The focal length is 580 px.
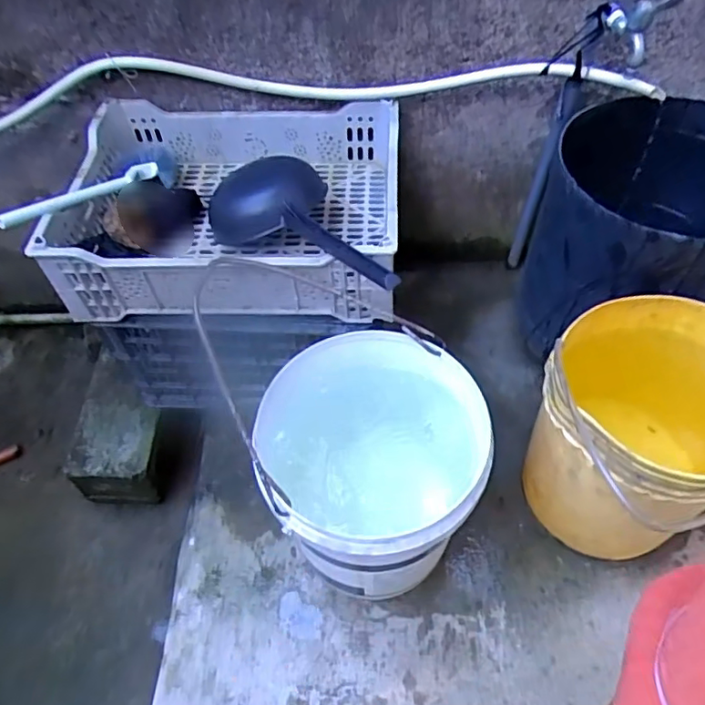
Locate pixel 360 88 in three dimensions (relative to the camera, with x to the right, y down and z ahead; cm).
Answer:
(1.3, -45.9, 101.3)

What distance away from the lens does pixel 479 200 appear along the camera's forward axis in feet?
4.128

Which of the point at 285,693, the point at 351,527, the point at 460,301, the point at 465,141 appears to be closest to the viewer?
the point at 351,527

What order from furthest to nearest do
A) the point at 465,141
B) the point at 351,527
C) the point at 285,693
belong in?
1. the point at 465,141
2. the point at 285,693
3. the point at 351,527

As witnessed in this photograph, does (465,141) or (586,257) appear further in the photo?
(465,141)

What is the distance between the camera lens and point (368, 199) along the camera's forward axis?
3.537 feet

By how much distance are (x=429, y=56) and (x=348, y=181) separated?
255mm

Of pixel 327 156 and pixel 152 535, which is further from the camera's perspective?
pixel 152 535

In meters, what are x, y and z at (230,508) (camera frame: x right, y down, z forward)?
(-0.227, 0.291, 1.085)

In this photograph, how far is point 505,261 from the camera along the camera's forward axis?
4.498 feet

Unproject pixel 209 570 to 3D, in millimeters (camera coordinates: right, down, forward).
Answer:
(-248, 380, 1014)

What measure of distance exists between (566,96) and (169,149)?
0.725 m

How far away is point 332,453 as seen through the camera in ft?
2.681

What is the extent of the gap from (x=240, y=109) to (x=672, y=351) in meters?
0.848

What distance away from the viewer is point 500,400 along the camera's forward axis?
3.922ft

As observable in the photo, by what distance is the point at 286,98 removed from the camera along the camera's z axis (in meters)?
1.037

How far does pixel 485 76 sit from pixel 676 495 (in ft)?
2.326

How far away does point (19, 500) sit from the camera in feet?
3.901

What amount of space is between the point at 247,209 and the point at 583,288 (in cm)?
55.2

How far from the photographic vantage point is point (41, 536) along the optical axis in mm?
1181

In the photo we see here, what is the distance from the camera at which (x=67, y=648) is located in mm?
1137

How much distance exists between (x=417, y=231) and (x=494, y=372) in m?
0.354

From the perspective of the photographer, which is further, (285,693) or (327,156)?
(327,156)
